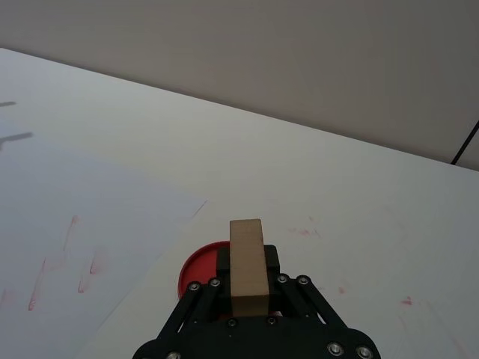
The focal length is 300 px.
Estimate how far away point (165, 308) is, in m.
0.171
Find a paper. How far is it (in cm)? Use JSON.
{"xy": [83, 225], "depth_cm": 21.4}
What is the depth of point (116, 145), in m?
0.301
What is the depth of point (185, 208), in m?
0.240
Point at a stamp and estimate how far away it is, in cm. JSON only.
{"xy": [247, 263], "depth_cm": 14.6}
